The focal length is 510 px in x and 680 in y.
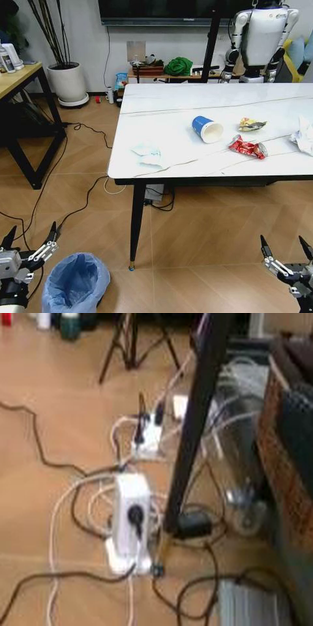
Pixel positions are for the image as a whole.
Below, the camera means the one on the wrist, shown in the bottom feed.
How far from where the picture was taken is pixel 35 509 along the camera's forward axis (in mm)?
1347

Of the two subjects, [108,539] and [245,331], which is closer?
[108,539]

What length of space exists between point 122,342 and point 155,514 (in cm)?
105.7

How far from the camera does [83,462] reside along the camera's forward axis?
1.544 metres

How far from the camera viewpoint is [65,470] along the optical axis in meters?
1.502

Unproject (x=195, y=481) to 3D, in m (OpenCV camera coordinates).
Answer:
(0.102, 0.022, 1.525)

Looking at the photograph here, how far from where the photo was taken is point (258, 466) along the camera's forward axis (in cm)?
136.0

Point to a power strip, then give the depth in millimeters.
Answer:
(130, 519), 1185 millimeters

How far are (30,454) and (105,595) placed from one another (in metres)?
0.509

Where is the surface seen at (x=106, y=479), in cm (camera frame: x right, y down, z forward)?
(-14.5, 2.2, 149.7)

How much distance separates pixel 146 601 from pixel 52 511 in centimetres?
32.7

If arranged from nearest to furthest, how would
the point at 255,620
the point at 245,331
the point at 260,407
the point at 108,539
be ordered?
the point at 255,620
the point at 108,539
the point at 260,407
the point at 245,331

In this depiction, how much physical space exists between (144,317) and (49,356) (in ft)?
2.083

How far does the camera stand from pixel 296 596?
124.0 cm

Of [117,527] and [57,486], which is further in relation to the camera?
[57,486]

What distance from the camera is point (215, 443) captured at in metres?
1.589

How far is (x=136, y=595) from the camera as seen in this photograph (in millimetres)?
1186

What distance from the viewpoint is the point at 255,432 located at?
4.803 ft
